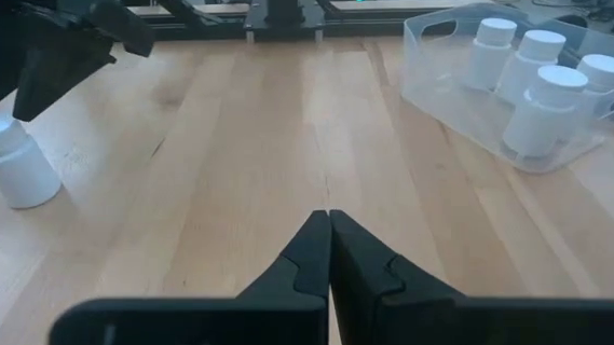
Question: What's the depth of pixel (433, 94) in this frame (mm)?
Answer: 377 millimeters, roughly.

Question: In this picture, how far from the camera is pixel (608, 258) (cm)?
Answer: About 24.8 centimeters from the camera.

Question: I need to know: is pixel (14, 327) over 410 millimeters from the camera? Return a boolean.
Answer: False

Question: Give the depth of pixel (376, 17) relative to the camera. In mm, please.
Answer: Roughly 590 millimeters.

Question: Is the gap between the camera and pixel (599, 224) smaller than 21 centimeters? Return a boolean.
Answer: False

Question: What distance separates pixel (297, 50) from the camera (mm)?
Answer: About 531 millimeters.

